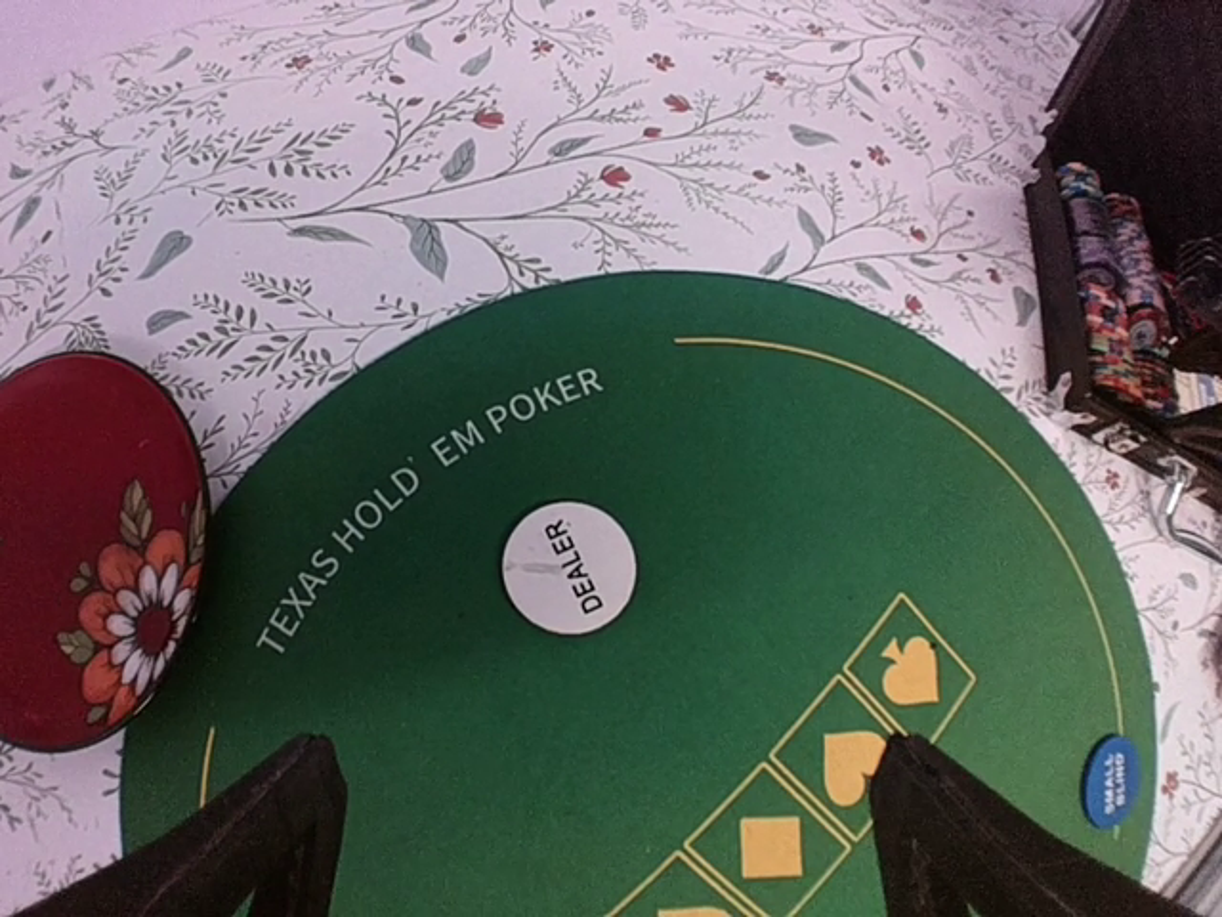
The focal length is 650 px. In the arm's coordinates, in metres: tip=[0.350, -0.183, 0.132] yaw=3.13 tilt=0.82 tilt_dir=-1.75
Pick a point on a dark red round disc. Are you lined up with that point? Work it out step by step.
Dark red round disc: at (104, 491)
Where the gripper would land if it went straight down: (544, 728)
Error right in the picture ~ -0.178 m
Error up in the picture ~ 0.070 m
Picture right, in the arm's axes = (cos(yaw), sin(yaw)) = (cos(3.13), sin(3.13)) = (-1.000, 0.012)
Picture up, in the arm's axes = (-sin(yaw), cos(yaw)) = (-0.012, -1.000)
Move = error right * picture right + error up * picture up = -0.178 * (-1.000, 0.012) + 0.070 * (-0.012, -1.000) = (0.177, -0.072) m
Target = tip + move = (0.350, -0.183) + (0.177, -0.072) = (0.527, -0.255) m
Length of the move = sqrt(0.177**2 + (-0.072)**2) = 0.191 m
Lined up (within 0.02 m)? 0.191 >= 0.02, so no
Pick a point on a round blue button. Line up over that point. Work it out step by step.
Round blue button: at (1114, 768)
Where the gripper would land if it went straight down: (544, 728)
Error right in the picture ~ 0.279 m
Error up in the picture ~ -0.053 m
Picture right, in the arm's axes = (cos(yaw), sin(yaw)) = (cos(3.13), sin(3.13)) = (-1.000, 0.012)
Picture up, in the arm's axes = (-sin(yaw), cos(yaw)) = (-0.012, -1.000)
Move = error right * picture right + error up * picture up = 0.279 * (-1.000, 0.012) + (-0.053) * (-0.012, -1.000) = (-0.278, 0.056) m
Target = tip + move = (0.350, -0.183) + (-0.278, 0.056) = (0.072, -0.127) m
Length of the move = sqrt((-0.278)**2 + 0.056**2) = 0.284 m
Lined up before the move (within 0.02 m)? 0.284 >= 0.02, so no
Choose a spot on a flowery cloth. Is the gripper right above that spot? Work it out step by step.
Flowery cloth: at (270, 191)
Where the gripper would land if it went straight down: (544, 728)
Error right in the picture ~ -0.142 m
Error up in the picture ~ 0.223 m
Picture right, in the arm's axes = (cos(yaw), sin(yaw)) = (cos(3.13), sin(3.13)) = (-1.000, 0.012)
Picture up, in the arm's axes = (-sin(yaw), cos(yaw)) = (-0.012, -1.000)
Move = error right * picture right + error up * picture up = -0.142 * (-1.000, 0.012) + 0.223 * (-0.012, -1.000) = (0.139, -0.225) m
Target = tip + move = (0.350, -0.183) + (0.139, -0.225) = (0.489, -0.408) m
Length of the move = sqrt(0.139**2 + (-0.225)**2) = 0.264 m
Lined up (within 0.02 m)? 0.264 >= 0.02, so no
